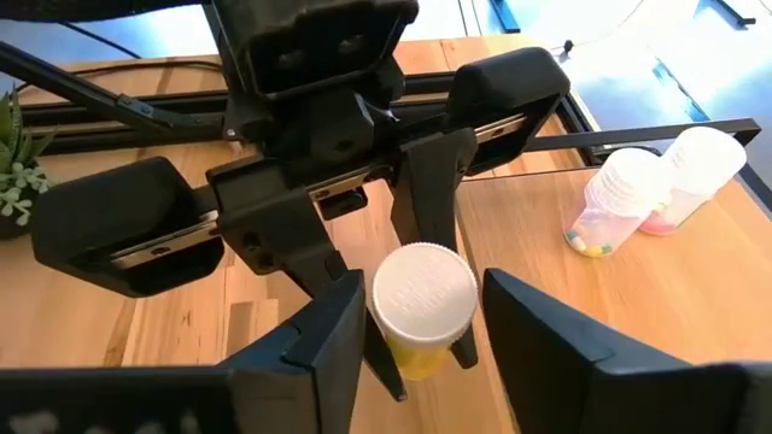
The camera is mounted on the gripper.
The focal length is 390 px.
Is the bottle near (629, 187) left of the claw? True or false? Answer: false
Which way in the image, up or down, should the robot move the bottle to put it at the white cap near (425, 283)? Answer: down
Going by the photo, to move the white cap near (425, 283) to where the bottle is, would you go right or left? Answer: right
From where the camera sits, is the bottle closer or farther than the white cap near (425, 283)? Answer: farther
